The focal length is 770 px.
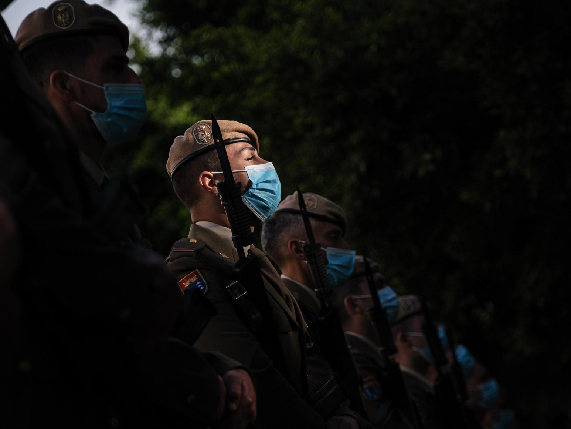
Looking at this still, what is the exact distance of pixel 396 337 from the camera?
7.81 metres

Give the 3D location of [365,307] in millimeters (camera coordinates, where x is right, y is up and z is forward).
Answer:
(604, -700, 5887)

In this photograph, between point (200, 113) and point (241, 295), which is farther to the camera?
point (200, 113)

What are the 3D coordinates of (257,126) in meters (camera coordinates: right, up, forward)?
(-0.41, 1.29, 11.38)

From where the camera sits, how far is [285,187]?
10572 millimetres

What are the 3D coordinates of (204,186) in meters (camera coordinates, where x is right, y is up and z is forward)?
(-0.37, 0.13, 3.52)

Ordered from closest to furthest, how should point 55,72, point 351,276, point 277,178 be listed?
1. point 55,72
2. point 277,178
3. point 351,276

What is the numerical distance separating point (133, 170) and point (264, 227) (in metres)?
9.52

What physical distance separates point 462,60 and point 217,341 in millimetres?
6380

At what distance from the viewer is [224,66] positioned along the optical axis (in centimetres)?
1204

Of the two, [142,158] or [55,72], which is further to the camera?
[142,158]

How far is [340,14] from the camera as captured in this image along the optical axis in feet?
33.6

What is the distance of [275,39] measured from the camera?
36.3 feet

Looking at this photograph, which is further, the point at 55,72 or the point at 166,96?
the point at 166,96

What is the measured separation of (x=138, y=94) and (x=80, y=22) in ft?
0.98

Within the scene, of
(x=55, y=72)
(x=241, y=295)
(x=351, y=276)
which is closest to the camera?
(x=55, y=72)

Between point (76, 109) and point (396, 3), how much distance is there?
26.0 ft

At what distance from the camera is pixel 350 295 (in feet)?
19.5

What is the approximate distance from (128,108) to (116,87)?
74 mm

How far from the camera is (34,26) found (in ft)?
8.14

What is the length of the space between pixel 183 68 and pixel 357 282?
8.98 metres

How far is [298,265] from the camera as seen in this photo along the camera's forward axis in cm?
454

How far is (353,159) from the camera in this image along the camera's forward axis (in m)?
9.76
